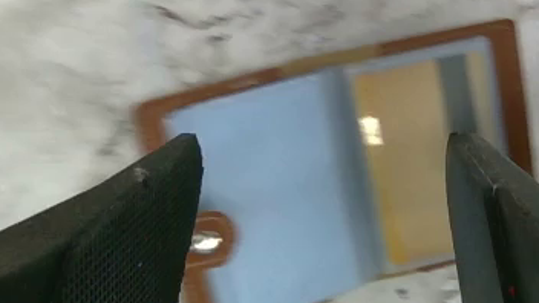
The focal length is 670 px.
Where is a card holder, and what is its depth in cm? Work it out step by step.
Position in the image: (323, 129)
Edge pixels: (320, 56), (380, 276)
Apparent span = √((380 - 320)² + (276 - 56)²) = 228 px
Physical span ≈ 9.8 cm
Depth = focal length × physical span / apparent span = 670 × 9.8 / 228 = 28.8 cm
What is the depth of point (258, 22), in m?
0.263
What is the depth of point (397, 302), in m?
0.303
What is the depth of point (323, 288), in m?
0.273
